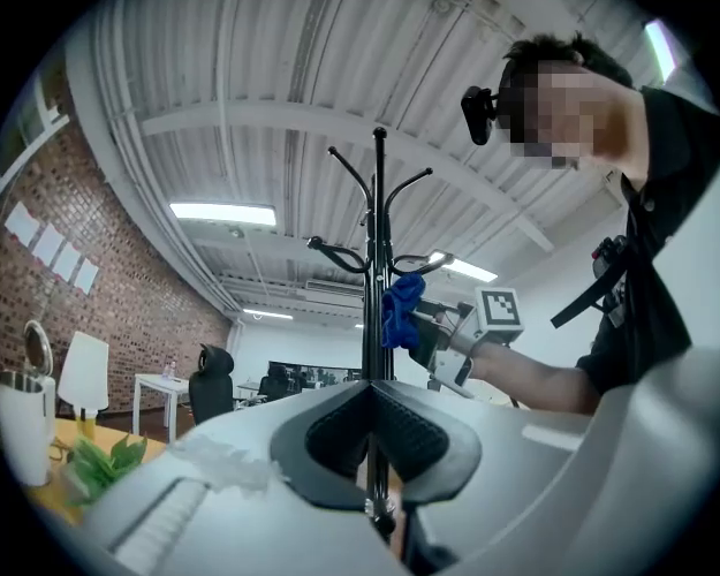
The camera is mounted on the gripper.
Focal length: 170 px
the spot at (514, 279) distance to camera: 2.417 metres
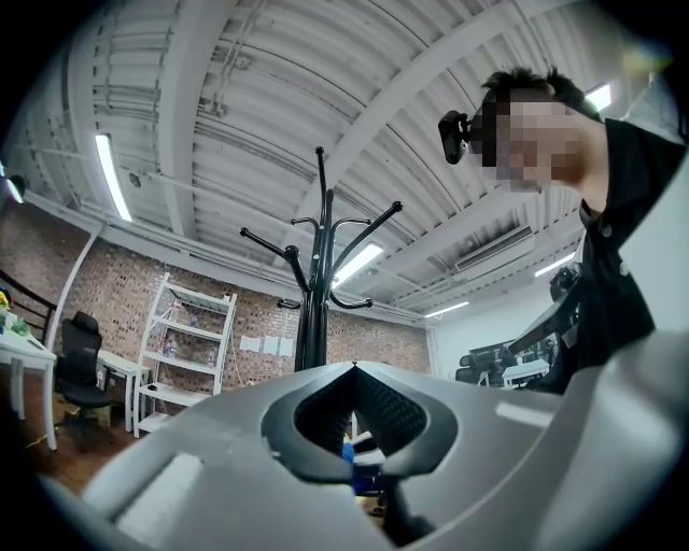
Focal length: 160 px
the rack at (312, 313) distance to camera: 0.290 metres
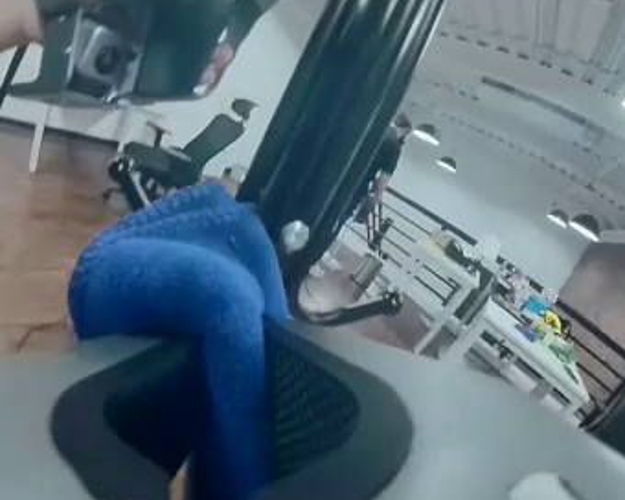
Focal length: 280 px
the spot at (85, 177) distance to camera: 1.922 metres
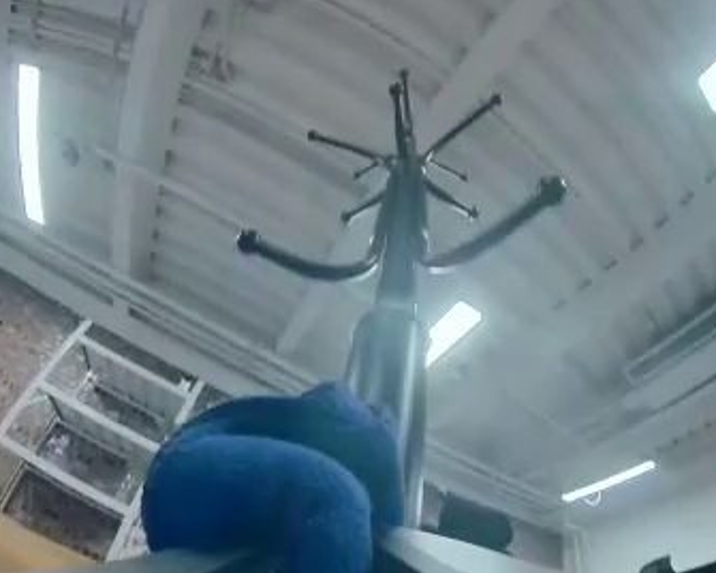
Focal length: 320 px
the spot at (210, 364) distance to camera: 2.833 metres
